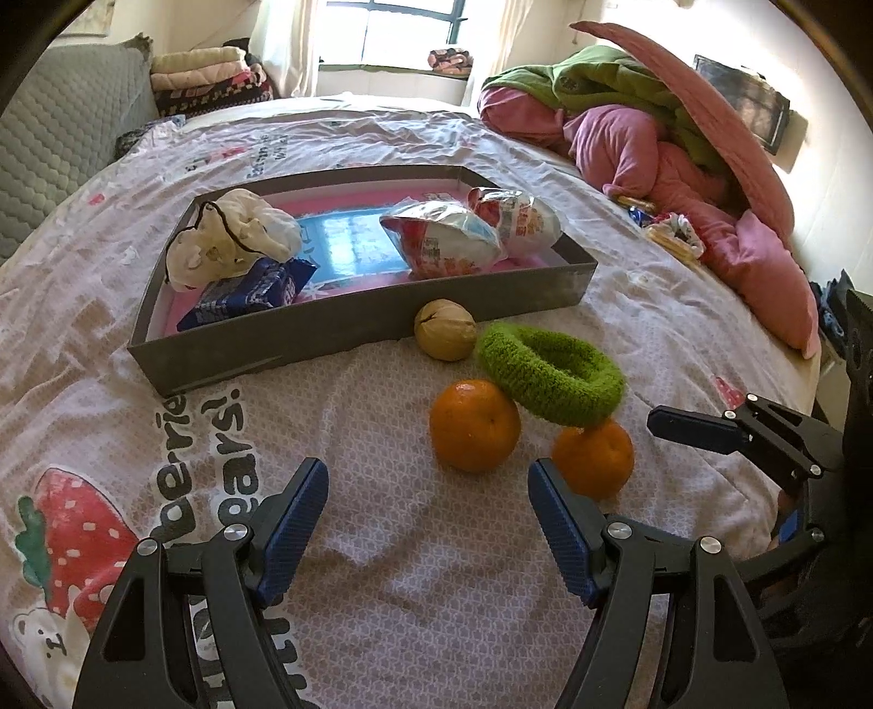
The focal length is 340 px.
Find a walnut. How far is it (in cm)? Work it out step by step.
Location: (445, 330)
Edges: (435, 359), (454, 302)
Size in pixels = sqrt((454 - 435)^2 + (359 - 302)^2) = 60 px
Real size: about 3.1 cm
Distance = focal length * real size / size in pixels = 340 * 3.1 / 60 = 17.6 cm
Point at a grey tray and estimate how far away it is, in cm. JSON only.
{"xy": [349, 332], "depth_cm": 17.0}
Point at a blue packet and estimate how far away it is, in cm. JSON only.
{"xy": [249, 291], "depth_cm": 15.2}
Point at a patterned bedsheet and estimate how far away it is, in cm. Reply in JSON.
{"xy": [163, 446], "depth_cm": 11.9}
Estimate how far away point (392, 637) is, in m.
0.093
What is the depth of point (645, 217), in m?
0.457
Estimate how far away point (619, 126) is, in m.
0.470
